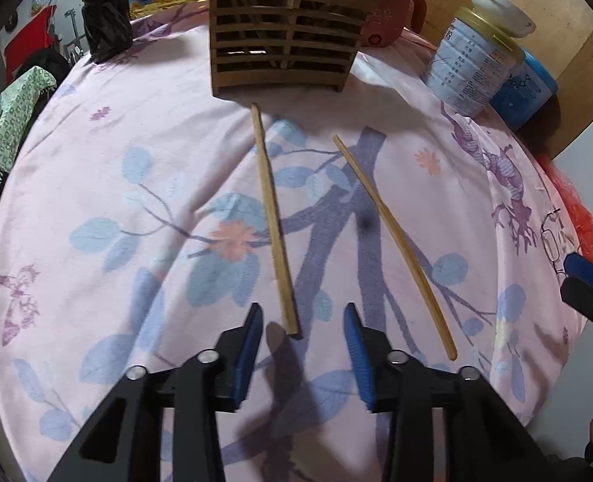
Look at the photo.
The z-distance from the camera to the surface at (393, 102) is 0.25 meters.
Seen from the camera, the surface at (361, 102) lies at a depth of 0.24 meters.
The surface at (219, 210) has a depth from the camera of 0.15 meters.
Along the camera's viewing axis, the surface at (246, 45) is 0.16 meters out.
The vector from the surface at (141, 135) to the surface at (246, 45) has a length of 0.12 meters.
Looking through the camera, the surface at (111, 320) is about 0.11 meters away.
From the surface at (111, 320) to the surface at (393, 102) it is 0.34 meters.
